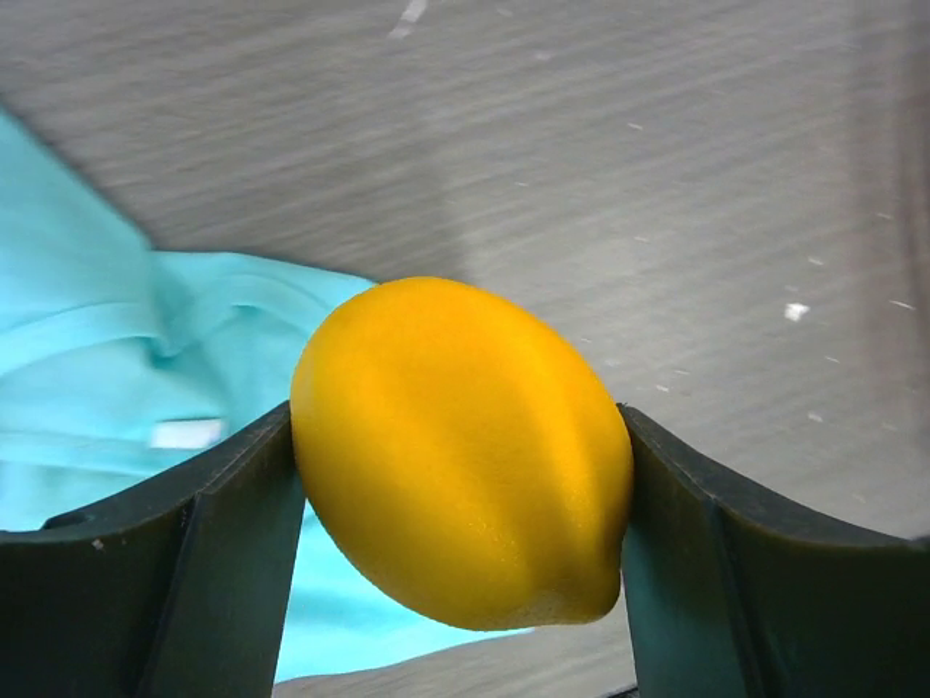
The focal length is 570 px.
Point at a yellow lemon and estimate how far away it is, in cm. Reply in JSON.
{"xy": [462, 452], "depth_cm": 10.0}
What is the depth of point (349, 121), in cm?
25.0
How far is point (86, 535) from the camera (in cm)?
6.2
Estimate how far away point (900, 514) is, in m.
0.336
